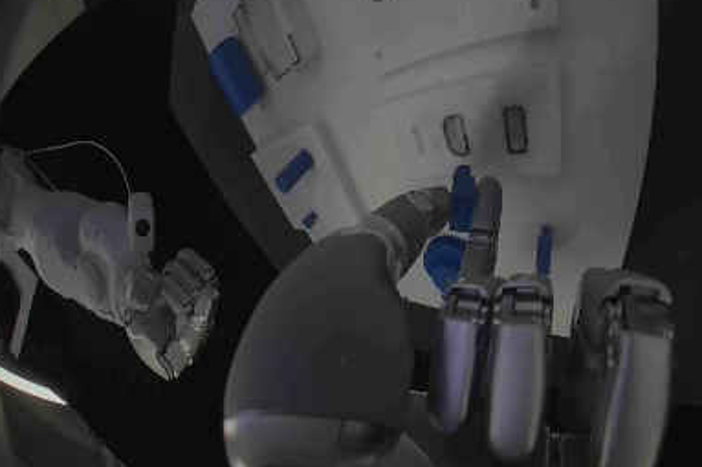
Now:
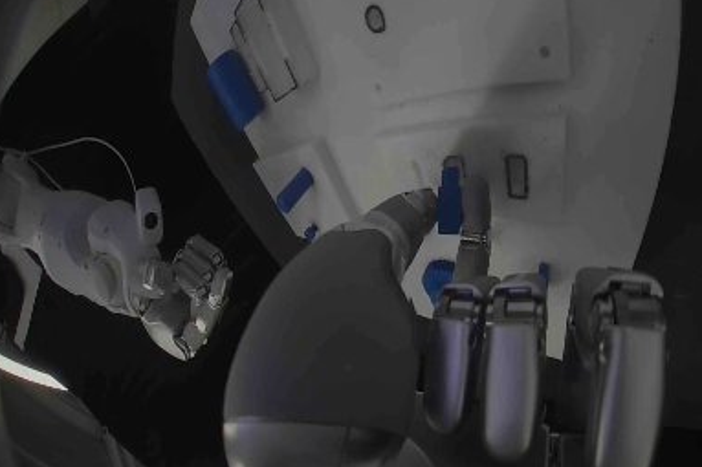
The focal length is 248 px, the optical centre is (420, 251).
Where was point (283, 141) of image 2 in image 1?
[282, 128]
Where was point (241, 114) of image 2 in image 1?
[241, 98]
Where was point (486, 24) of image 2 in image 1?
out of view
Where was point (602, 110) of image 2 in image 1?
[592, 59]
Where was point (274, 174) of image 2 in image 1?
[272, 158]
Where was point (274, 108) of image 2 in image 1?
[274, 90]
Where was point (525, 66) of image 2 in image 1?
[518, 20]
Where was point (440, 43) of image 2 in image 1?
[439, 4]
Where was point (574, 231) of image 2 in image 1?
[574, 188]
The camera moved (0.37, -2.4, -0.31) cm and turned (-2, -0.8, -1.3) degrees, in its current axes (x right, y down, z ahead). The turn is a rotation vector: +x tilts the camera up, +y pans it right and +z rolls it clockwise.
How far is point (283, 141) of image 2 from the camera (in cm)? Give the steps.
In image 1: (282, 128)
Lens distortion: too large to triangulate
Depth ≈ 22.6 cm
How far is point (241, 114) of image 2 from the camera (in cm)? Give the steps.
In image 1: (241, 98)
Lens distortion: too large to triangulate
Depth ≈ 18.2 cm
